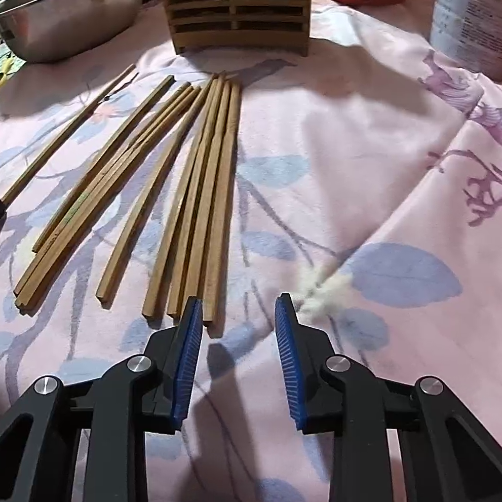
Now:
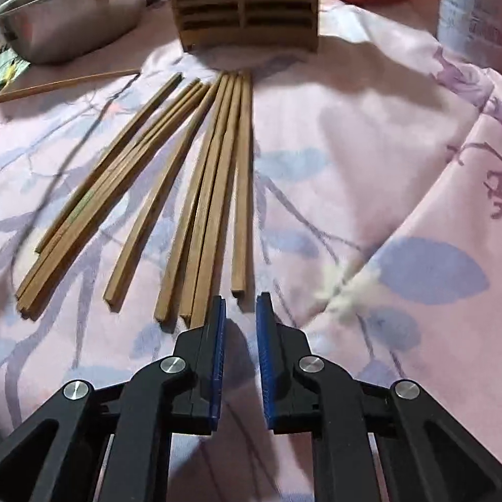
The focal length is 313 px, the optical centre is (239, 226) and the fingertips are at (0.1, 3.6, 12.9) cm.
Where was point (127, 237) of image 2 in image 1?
[118, 238]
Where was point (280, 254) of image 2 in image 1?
[259, 257]
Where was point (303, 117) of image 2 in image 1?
[288, 122]
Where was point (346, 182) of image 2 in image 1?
[325, 187]
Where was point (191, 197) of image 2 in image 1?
[178, 201]
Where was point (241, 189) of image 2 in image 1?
[224, 194]
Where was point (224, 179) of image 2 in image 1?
[210, 183]
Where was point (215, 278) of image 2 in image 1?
[201, 278]
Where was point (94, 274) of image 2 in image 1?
[87, 273]
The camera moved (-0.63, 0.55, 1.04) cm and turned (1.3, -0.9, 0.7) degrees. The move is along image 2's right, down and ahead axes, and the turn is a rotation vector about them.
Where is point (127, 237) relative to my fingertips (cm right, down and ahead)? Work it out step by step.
Match in image 1: (118, 238)
Lens distortion: small
Corrected for the turn = (118, 238) rotated by (-1.3, 0.9, -0.7) degrees = (124, 246)
Disparity in y = 246 - 237 = 9 px, too small to triangulate
Depth ≈ 15.3 cm
Right of the camera ≈ -5.8 cm
Down from the camera ≈ 0.6 cm
Offset = (right, down, depth) - fingertips = (-5.8, 0.6, 15.3) - (0.1, 3.6, 12.9) = (-5.9, -3.0, 2.4) cm
Is that point where the fingertips would close? no
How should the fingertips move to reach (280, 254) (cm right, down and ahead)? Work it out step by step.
Match in image 1: (259, 257)
Lens distortion: small
Corrected for the turn = (259, 257) rotated by (-1.3, 0.9, -0.7) degrees = (264, 264)
Disparity in x = 264 - 280 = -16 px
Pixels from centre = 264 - 239 = 25 px
Depth = (focal length × move right - pixels from centre × move ahead) / disparity = (313 × (-0.63) - 25 × 1.04) / (-16) = (-197.19 - 26) / (-16) = -223.19 / (-16) = 13.9 cm
Right of the camera = (x - centre x) × depth / focal length = (280 - 239) × 13.9 / 313 = 1.8 cm
Down from the camera = (y - centre y) × depth / focal length = (254 - 226) × 13.9 / 313 = 1.2 cm
Offset = (right, down, depth) - fingertips = (1.8, 1.2, 13.9) - (0.1, 3.6, 12.9) = (1.7, -2.4, 1.0) cm
Is that point where the fingertips would close? no
